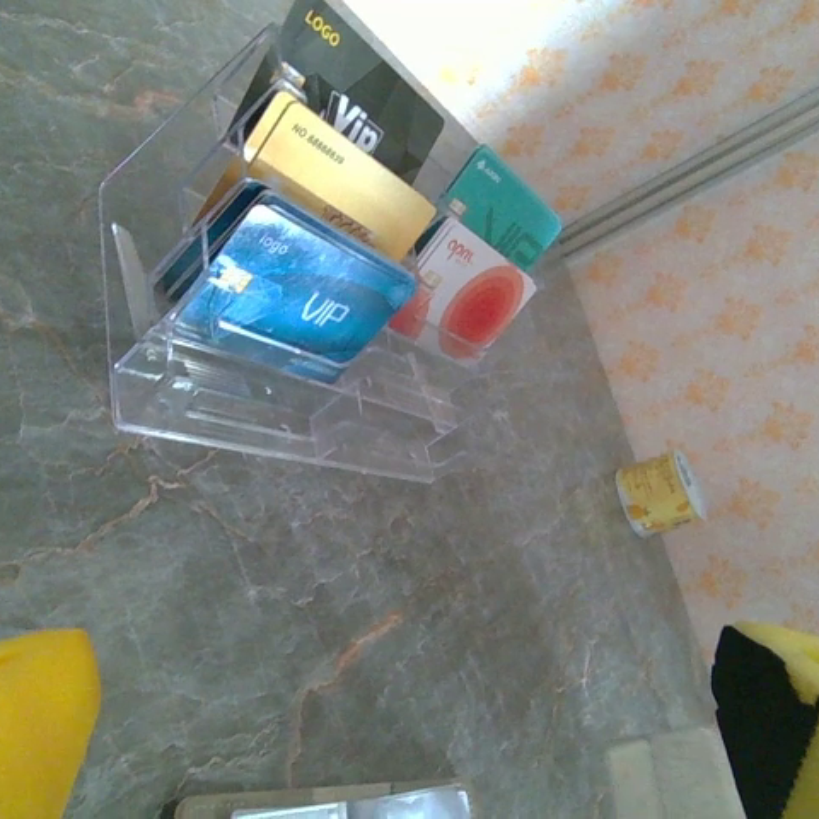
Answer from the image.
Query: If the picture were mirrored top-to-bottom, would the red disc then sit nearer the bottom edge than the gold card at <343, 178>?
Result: no
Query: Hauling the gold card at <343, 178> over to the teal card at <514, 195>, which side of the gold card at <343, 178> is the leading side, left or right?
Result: right
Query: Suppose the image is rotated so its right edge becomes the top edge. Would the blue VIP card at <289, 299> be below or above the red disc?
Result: below
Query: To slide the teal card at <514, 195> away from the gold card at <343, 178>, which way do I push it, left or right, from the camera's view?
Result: right
